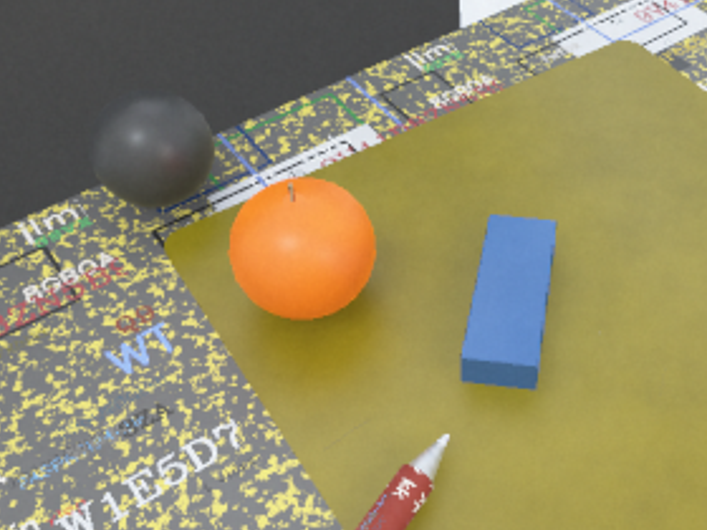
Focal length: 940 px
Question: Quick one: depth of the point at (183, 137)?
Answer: Around 53.0 centimeters

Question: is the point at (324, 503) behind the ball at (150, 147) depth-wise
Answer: No

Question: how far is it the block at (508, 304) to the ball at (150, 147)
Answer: Around 20.9 centimeters

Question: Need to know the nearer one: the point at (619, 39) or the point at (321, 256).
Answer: The point at (321, 256)

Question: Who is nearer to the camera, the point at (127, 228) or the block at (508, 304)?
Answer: The block at (508, 304)

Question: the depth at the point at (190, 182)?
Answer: Around 54.3 centimeters

